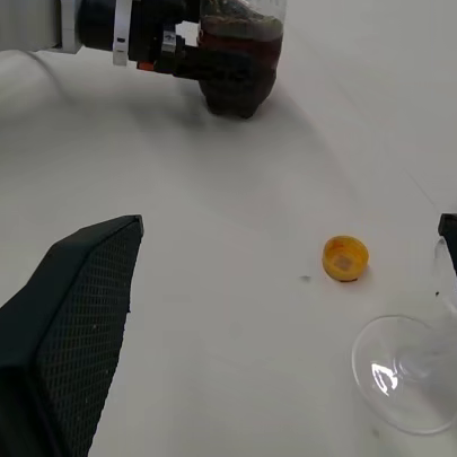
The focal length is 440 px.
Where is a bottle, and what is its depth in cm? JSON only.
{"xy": [244, 0], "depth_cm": 31.4}
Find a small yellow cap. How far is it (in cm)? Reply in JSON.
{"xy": [344, 253], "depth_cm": 29.5}
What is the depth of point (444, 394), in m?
0.249
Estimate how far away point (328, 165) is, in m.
0.361
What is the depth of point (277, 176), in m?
0.346
